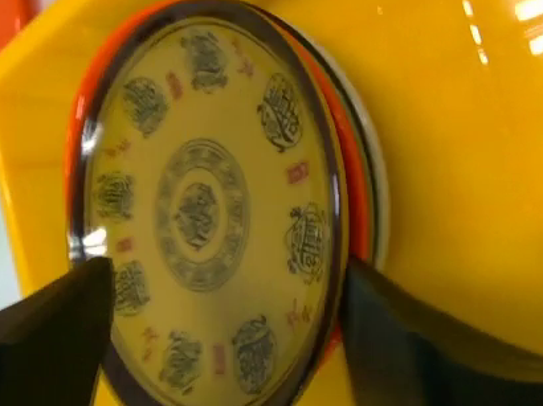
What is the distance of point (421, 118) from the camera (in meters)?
0.180

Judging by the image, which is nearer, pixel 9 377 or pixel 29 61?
pixel 9 377

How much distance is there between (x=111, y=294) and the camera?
5.09 inches

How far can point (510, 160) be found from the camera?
166mm

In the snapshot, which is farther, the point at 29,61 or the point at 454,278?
the point at 29,61

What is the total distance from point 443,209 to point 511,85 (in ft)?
0.147

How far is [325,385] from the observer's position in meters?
0.216

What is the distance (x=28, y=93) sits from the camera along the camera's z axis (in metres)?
0.246

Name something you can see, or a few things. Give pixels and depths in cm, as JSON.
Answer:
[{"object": "gold-patterned plate", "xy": [207, 209], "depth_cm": 17.9}]

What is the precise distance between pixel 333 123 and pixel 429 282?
0.243 ft

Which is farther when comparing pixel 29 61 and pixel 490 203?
pixel 29 61

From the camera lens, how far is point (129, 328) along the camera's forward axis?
7.73 inches

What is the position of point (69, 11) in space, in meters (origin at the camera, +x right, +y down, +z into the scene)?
(-0.078, -0.074, 0.197)

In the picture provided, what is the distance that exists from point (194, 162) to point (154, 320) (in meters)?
0.062

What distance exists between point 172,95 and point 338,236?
7.9cm

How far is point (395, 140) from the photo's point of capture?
0.614ft

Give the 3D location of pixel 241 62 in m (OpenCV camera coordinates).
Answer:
(-0.009, -0.043, 0.161)

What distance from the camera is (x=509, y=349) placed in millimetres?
82
